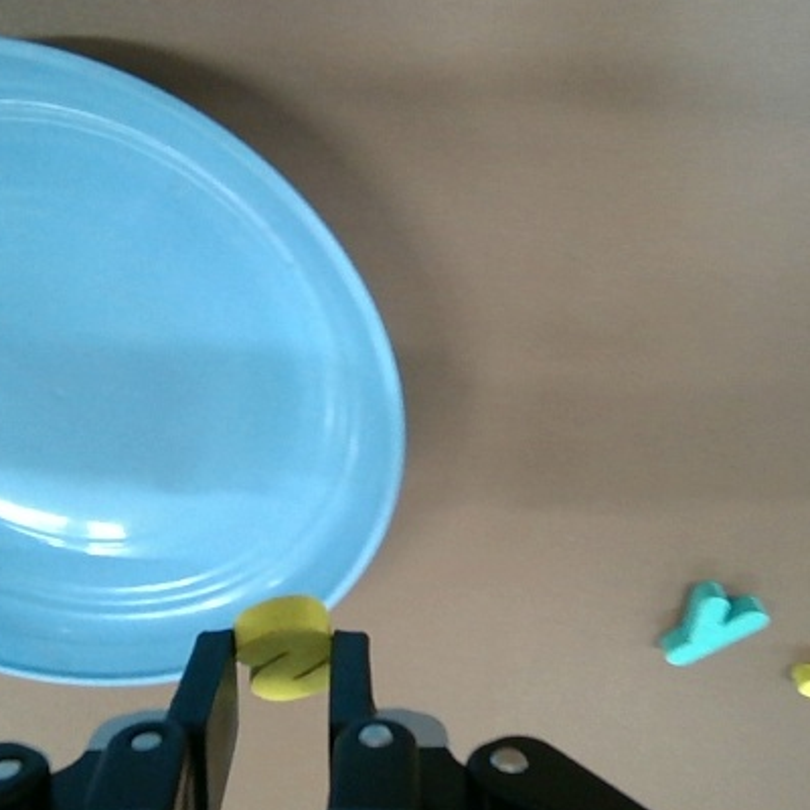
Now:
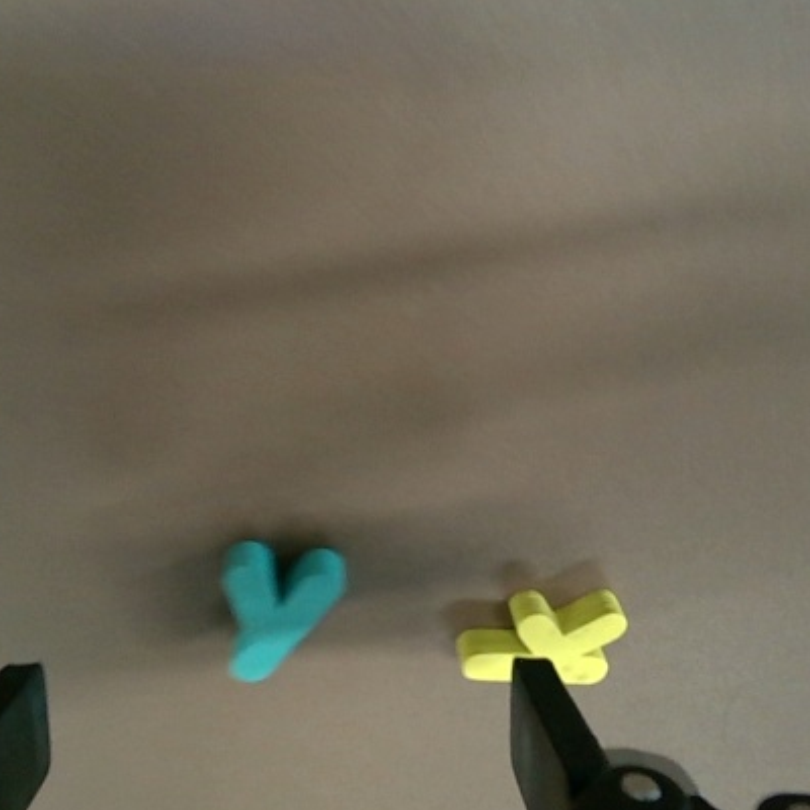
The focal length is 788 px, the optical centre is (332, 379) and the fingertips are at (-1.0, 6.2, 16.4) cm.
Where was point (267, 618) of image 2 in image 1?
[710, 631]
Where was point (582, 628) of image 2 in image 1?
out of view
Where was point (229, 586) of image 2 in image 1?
[699, 606]
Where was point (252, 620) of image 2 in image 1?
[699, 630]
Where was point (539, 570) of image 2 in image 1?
out of view
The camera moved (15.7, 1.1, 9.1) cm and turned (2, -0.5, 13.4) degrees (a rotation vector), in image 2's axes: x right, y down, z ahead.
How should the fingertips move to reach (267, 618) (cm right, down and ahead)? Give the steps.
In image 1: (710, 631)
Lens distortion: small
Corrected for the turn = (710, 631) rotated by (-2, 0.5, -13.4) degrees = (774, 565)
Shift in x = 774 - 267 = 507 px
Pixels from centre = 774 - 332 = 442 px
Depth = (focal length · move right - pixels from centre · move ahead) / shift = (788 · 15.7 - 442 · 9.1) / 507 = (12371.6 - 4022.2) / 507 = 8349.4 / 507 = 16.5 cm
Right of the camera = (x - centre x) · depth / focal length = (267 - 332) · 16.5 / 788 = -1.4 cm
Down from the camera = (y - centre y) · depth / focal length = (618 - 379) · 16.5 / 788 = 5.0 cm
From the fingertips = (right, down, depth) - fingertips = (-1.4, 5.0, 16.5) - (-1.0, 6.2, 16.4) = (-0.4, -1.2, 0.1) cm
Would the fingertips close on that exact spot? maybe
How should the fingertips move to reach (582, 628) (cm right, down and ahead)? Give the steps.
In image 1: out of view, so can't triangulate
Depth ≈ 17.0 cm
Right of the camera = (x - centre x) · depth / focal length = (582 - 332) · 17.0 / 788 = 5.4 cm
Down from the camera = (y - centre y) · depth / focal length = (628 - 379) · 17.0 / 788 = 5.4 cm
From the fingertips = (right, down, depth) - fingertips = (5.4, 5.4, 17.0) - (-1.0, 6.2, 16.4) = (6.4, -0.8, 0.6) cm
Would the fingertips close on that exact spot? no
